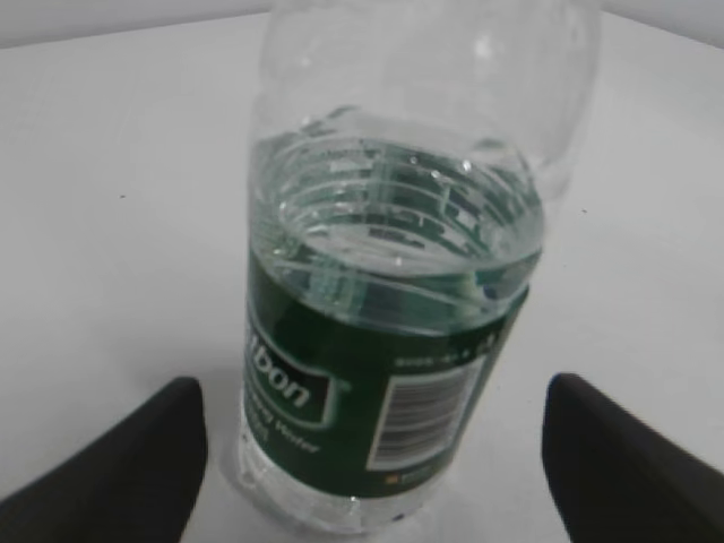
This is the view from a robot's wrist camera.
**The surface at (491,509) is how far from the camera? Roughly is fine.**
14 cm

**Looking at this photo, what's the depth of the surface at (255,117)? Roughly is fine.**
30 cm

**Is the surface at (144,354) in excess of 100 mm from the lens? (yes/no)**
yes

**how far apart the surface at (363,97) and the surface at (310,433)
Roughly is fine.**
29 cm

